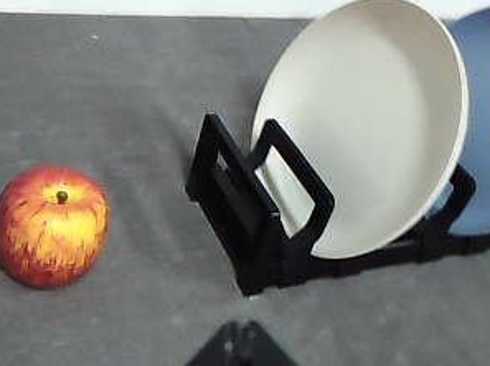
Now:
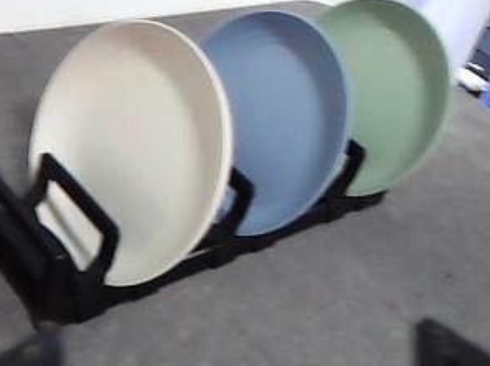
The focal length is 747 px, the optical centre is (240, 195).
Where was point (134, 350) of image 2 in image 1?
[331, 324]
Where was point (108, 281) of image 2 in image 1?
[314, 250]
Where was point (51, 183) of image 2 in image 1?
[272, 150]
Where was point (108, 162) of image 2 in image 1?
[329, 138]
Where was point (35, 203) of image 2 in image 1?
[256, 165]
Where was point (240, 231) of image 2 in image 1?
[452, 229]
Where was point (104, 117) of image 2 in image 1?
[332, 94]
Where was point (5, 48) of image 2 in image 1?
[238, 29]
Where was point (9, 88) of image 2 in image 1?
[237, 65]
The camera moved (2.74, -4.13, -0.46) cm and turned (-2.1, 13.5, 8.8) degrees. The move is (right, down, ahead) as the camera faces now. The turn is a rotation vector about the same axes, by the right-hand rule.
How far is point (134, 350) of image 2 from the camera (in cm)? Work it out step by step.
Same point in image 1: (331, 324)
Lens distortion: small
With the camera's turn undone = (331, 324) rotated by (2.1, -13.5, -8.8) degrees = (171, 294)
Shift in y = 294 - 350 = -56 px
Pixels from centre = 294 - 195 = 99 px
Depth = (focal length * move down - pixels from centre * move ahead) / shift = (747 * (-4.13) - 99 * (-0.46)) / (-56) = (-3085.11 - (-45.54)) / (-56) = -3039.57 / (-56) = 54.3 cm
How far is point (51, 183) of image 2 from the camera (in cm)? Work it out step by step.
Same point in image 1: (272, 150)
Lens distortion: small
With the camera's turn undone = (272, 150) rotated by (2.1, -13.5, -8.8) degrees = (85, 131)
Shift in y = 131 - 183 = -52 px
Pixels from centre = 131 - 195 = -64 px
Depth = (focal length * move down - pixels from centre * move ahead) / shift = (747 * (-4.13) - (-64) * (-0.46)) / (-52) = (-3085.11 - 29.44) / (-52) = -3114.55 / (-52) = 59.9 cm
